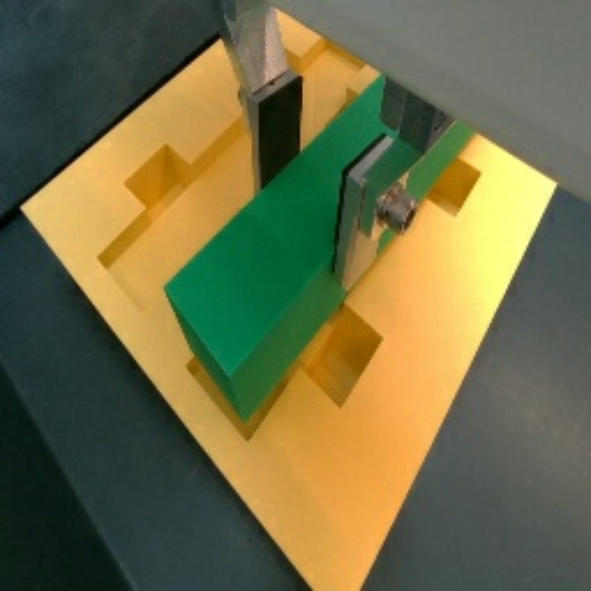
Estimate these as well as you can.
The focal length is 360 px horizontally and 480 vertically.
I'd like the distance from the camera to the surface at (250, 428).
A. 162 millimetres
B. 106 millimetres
A

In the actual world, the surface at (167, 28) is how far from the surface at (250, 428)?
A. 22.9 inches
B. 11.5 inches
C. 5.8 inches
B

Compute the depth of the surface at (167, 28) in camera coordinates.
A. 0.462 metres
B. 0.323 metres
B

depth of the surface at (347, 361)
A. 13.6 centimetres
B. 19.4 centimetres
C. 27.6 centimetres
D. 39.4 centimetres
B

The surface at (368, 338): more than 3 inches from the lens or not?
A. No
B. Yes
B

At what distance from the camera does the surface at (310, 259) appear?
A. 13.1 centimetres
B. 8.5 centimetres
A

